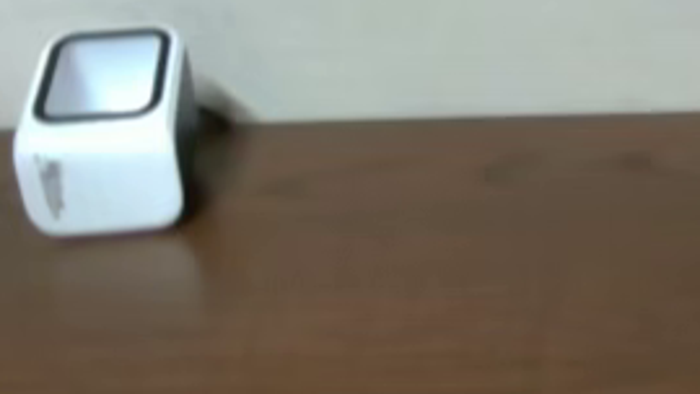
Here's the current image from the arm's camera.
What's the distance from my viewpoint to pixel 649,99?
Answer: 56.0 centimetres.
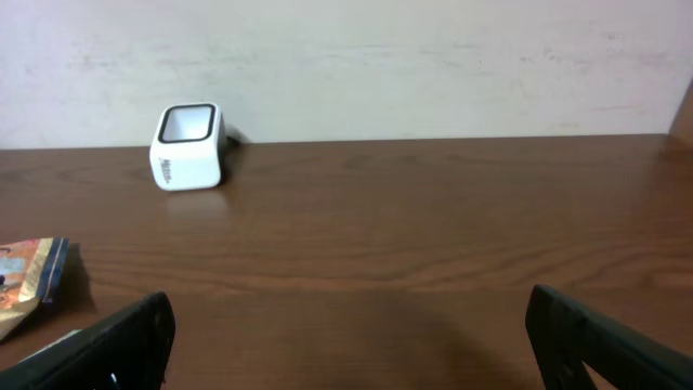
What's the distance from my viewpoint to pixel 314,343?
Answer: 26.6 centimetres.
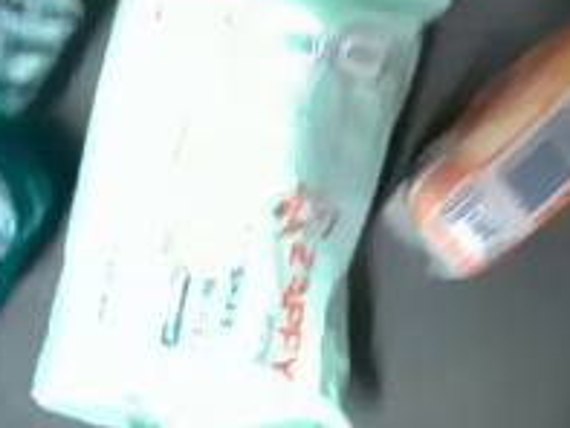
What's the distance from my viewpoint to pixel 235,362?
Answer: 22.8 centimetres.
